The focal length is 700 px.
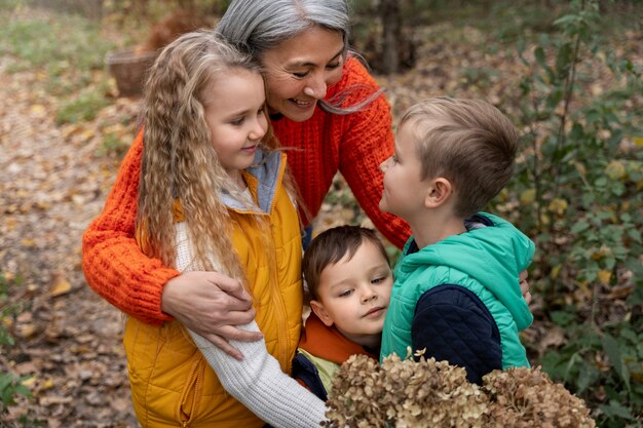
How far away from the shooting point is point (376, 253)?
89.3 inches

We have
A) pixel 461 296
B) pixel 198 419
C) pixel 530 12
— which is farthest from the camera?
pixel 530 12

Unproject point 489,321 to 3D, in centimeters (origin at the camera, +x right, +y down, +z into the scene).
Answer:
(45, 29, 186)

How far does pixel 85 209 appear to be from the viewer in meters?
6.00

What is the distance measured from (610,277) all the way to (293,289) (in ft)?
5.47

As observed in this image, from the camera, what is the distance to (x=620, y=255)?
2979 mm

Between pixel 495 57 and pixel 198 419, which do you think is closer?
pixel 198 419

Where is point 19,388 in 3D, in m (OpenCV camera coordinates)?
(-1.15, 0.66, 2.65)

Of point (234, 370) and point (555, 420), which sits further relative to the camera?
point (234, 370)

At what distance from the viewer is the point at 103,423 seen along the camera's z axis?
3.47 metres

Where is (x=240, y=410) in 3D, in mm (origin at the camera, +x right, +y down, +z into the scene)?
(-263, 639, 2273)

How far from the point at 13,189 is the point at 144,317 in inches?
195

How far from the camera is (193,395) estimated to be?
215cm

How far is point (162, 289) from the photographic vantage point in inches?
78.7

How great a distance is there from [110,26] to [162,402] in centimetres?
1227

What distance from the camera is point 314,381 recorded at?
7.18 feet

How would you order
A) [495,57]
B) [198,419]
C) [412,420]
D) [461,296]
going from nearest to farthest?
1. [412,420]
2. [461,296]
3. [198,419]
4. [495,57]

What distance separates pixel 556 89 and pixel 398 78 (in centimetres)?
431

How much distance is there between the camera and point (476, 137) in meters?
1.97

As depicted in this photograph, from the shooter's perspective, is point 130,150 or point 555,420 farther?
point 130,150

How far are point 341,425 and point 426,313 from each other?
491mm

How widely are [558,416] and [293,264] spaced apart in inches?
42.0

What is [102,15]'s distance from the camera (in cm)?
1410
